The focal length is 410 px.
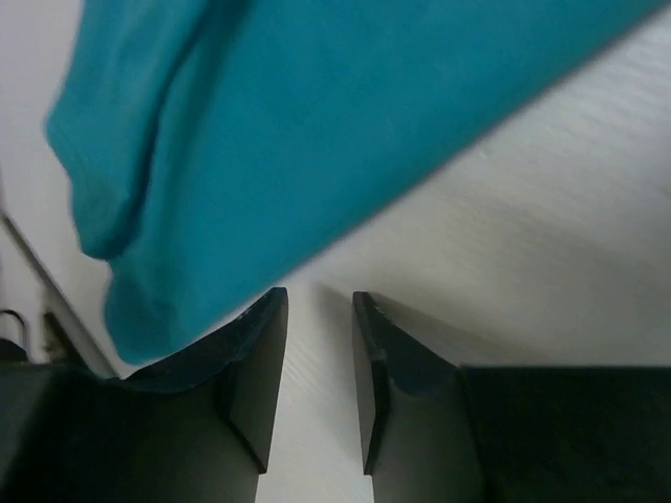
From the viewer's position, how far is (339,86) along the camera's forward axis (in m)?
0.14

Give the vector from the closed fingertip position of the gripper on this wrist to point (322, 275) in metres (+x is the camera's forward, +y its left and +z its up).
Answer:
(0.012, -0.001, 0.010)

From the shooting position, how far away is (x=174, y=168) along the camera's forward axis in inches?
8.39

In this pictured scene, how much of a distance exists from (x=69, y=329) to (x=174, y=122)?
0.35 metres

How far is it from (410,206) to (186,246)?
5.80 inches

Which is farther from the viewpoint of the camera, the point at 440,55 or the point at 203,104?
the point at 203,104

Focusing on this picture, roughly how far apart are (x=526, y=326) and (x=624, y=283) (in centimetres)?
2.6

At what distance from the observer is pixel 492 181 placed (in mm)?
110

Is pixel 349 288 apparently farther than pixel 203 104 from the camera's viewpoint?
No

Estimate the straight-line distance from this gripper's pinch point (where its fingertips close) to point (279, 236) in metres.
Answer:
0.04

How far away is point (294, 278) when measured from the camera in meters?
0.17

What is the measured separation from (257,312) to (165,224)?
0.473ft

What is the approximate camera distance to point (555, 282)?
0.10 meters

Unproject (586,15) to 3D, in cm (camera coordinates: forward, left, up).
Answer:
(8.9, -5.5, 5.3)

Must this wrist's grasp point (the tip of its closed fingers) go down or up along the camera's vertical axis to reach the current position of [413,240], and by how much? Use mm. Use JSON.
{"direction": "up", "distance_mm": 22}

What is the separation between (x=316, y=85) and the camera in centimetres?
14.4

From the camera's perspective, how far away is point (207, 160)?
0.649 feet

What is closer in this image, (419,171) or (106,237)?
(419,171)

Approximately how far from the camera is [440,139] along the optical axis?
0.12 meters

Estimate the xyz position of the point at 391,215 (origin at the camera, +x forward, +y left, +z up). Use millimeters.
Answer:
(134, -18, 14)

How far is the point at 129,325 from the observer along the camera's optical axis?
0.30 m

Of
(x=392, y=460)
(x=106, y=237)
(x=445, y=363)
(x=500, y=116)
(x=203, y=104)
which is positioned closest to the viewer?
(x=392, y=460)

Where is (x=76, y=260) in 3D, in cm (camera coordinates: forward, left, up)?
(38.0, 24.3, -0.2)

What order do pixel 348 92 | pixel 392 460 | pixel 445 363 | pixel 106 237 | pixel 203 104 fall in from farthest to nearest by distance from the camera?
pixel 106 237 → pixel 203 104 → pixel 348 92 → pixel 445 363 → pixel 392 460

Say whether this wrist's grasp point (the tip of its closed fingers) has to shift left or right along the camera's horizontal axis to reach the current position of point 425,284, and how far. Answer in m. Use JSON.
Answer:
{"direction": "right", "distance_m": 0.035}

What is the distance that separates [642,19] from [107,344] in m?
0.42
